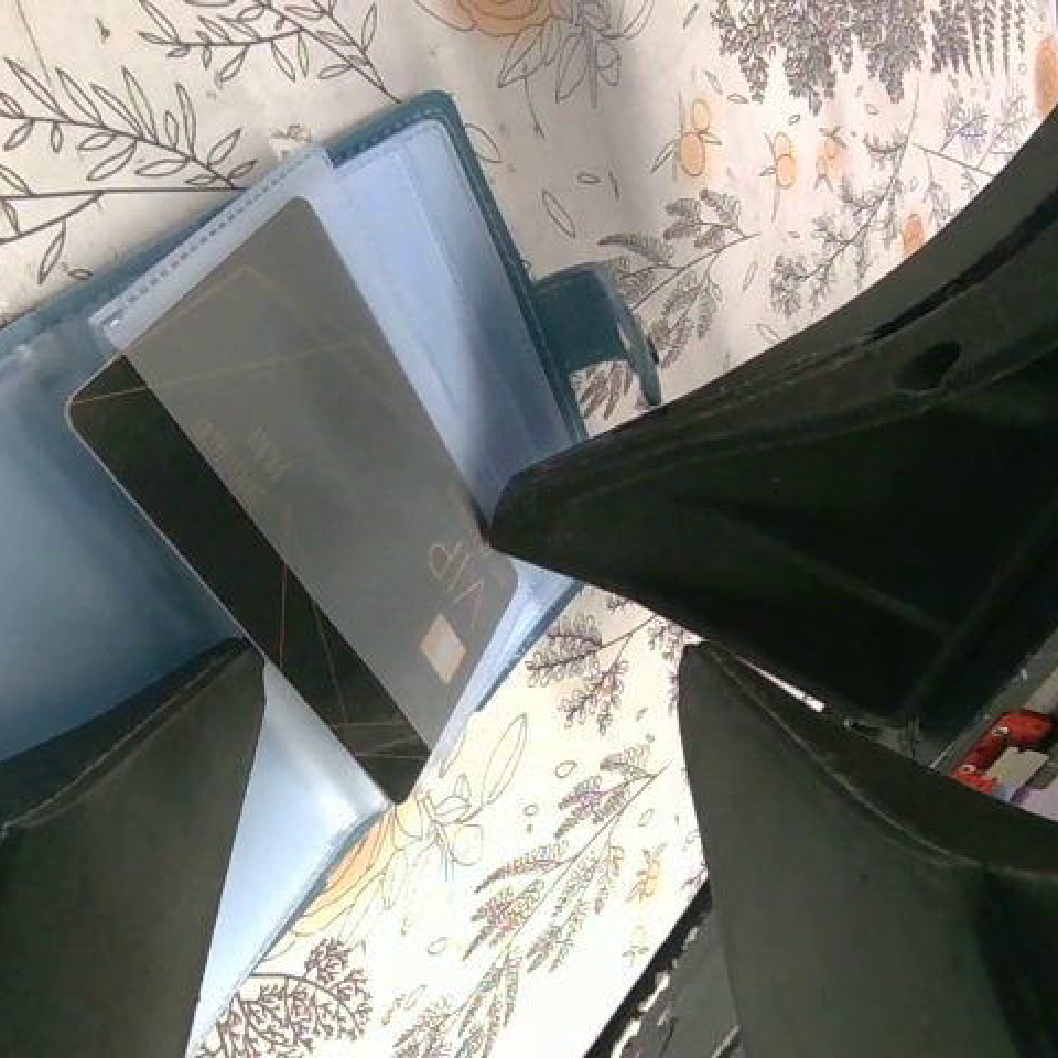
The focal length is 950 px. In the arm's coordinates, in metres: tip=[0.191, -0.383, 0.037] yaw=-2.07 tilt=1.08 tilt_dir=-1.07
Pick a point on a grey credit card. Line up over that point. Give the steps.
Grey credit card: at (263, 362)
Going straight down, the gripper lands at: (395, 646)
Offset right in the picture ≈ -0.028 m
Offset up in the picture ≈ 0.045 m
Picture right, in the arm's axes = (cos(yaw), sin(yaw)) = (cos(-2.07), sin(-2.07)) = (-0.479, -0.878)
Picture up, in the arm's axes = (-sin(yaw), cos(yaw)) = (0.878, -0.479)
Move = offset right × picture right + offset up × picture up = -0.028 × (-0.479, -0.878) + 0.045 × (0.878, -0.479) = (0.053, 0.003) m
Target = tip + move = (0.191, -0.383) + (0.053, 0.003) = (0.244, -0.380) m
Distance to move = √(0.053² + 0.003²) = 0.053 m
Lined up to begin with (within 0.02 m)? 0.053 ≥ 0.02, so no
